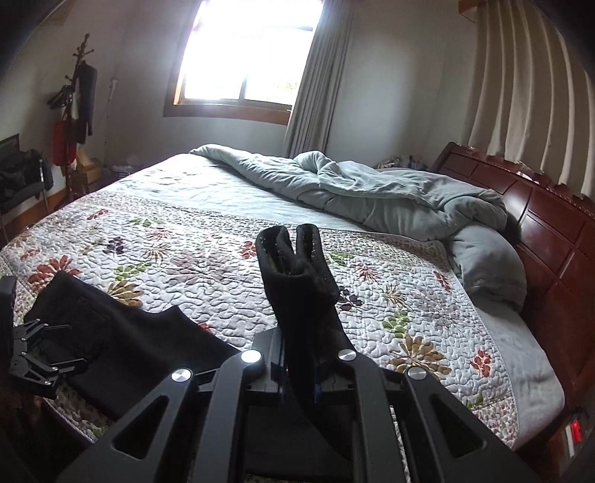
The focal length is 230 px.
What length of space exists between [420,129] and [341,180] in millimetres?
1594

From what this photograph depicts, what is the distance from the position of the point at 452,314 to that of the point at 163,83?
2.91 m

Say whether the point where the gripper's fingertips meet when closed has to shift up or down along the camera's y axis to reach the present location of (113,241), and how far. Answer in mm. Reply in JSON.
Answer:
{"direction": "up", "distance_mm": 68}

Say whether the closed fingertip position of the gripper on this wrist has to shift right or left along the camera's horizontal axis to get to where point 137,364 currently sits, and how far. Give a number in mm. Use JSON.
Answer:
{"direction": "left", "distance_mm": 242}

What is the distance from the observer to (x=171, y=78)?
1.58 m

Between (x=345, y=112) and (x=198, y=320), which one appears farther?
(x=345, y=112)

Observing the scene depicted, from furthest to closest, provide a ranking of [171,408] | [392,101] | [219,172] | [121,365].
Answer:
[392,101]
[219,172]
[121,365]
[171,408]

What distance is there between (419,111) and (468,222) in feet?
5.64

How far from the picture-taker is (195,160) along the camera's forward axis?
54.28 inches

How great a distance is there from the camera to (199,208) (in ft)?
2.73

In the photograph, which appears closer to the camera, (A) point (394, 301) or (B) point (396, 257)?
(A) point (394, 301)

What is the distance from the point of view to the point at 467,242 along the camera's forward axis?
66.1 cm

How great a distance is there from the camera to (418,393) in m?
0.06

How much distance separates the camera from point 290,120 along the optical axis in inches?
69.96

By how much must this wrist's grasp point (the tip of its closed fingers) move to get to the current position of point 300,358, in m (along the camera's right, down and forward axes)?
(0.000, 0.012, -0.032)

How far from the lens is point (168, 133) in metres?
1.91

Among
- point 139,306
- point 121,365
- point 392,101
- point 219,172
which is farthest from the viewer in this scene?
point 392,101

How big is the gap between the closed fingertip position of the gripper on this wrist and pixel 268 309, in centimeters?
31.0

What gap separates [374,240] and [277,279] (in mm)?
759

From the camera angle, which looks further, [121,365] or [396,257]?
[396,257]

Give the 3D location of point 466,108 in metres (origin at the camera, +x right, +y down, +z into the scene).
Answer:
(1.244, -1.066, 1.064)

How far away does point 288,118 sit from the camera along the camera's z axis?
6.207 ft

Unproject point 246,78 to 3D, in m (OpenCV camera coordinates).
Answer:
(-0.511, -1.749, 1.741)

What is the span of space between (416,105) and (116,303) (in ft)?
8.49

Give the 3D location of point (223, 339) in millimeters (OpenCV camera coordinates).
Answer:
(-124, 144, 349)

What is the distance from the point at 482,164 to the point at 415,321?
1305 mm

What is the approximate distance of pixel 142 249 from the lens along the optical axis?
0.50m
